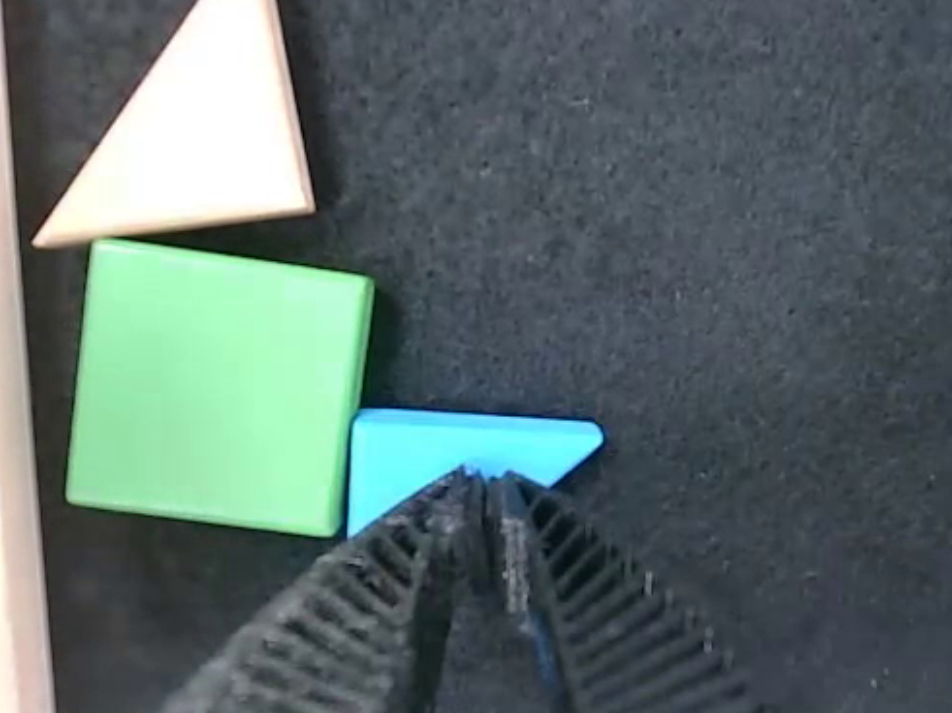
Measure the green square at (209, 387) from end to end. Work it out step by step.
Physical size ≈ 3.7 cm
Edge pixels: (78, 370), (355, 406)
Size in pixels = √((355 - 78)² + (406 - 370)²) = 279 px
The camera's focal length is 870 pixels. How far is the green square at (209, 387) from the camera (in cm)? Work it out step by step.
Depth = focal length × physical size / size in pixels = 870 × 3.7 / 279 = 11.5 cm
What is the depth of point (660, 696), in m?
0.088
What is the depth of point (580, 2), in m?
0.125
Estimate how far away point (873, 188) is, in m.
0.130
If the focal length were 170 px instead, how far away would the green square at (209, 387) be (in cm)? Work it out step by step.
Depth = focal length × physical size / size in pixels = 170 × 3.7 / 279 = 2.3 cm
